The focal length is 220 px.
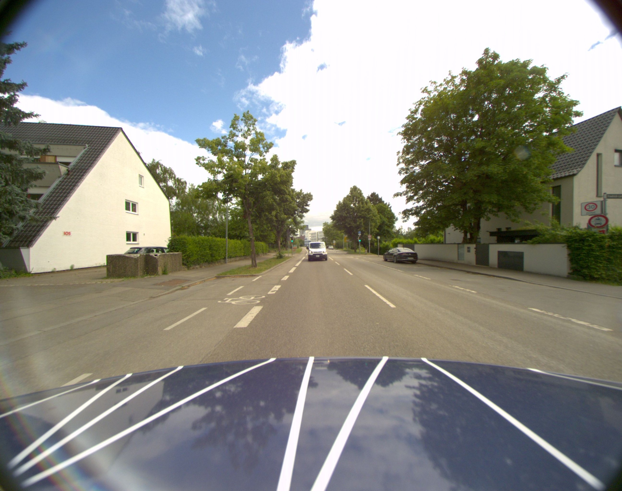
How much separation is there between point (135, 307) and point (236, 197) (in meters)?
10.4

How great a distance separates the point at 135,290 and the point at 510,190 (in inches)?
820

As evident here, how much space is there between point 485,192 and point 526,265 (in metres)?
5.13

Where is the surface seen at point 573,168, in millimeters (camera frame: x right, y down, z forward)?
(18412, -5589, 15374)

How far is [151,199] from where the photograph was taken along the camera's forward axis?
22.3 meters

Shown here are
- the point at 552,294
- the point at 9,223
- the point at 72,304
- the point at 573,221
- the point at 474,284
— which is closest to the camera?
the point at 72,304

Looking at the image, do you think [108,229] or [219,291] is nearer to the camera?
[219,291]

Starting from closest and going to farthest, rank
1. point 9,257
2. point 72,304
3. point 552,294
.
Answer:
point 72,304, point 552,294, point 9,257

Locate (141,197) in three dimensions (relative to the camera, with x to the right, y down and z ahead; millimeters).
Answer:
(-16311, -4802, 20913)

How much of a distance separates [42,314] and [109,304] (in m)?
1.32

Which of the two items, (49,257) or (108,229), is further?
(108,229)

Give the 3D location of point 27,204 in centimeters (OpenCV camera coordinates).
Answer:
(-1417, -217, 1086)

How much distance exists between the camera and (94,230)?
15.7 meters

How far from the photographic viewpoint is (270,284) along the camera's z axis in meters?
9.64

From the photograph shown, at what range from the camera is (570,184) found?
49.3 ft

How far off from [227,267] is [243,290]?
887 cm

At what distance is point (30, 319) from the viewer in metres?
5.29

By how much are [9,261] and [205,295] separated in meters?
12.4

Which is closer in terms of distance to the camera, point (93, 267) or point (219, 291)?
point (219, 291)

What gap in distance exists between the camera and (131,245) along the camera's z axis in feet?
64.0

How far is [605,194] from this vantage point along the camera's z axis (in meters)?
15.3

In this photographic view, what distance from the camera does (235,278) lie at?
11757 millimetres

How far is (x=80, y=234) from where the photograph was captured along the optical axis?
14587 millimetres
